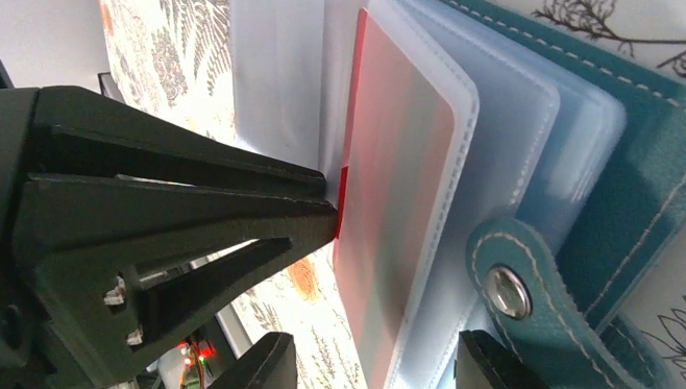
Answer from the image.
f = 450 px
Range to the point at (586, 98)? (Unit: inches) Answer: Somewhere near 2.4 inches.
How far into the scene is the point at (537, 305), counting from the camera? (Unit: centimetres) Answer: Close to 6.7 centimetres.
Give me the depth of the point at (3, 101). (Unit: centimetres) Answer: Looks like 11.6 centimetres.
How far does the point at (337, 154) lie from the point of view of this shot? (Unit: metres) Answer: Around 0.134 metres.
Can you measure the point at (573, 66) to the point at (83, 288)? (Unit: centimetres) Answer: I'd say 10.5 centimetres.
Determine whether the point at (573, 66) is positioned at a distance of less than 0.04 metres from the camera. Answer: No.
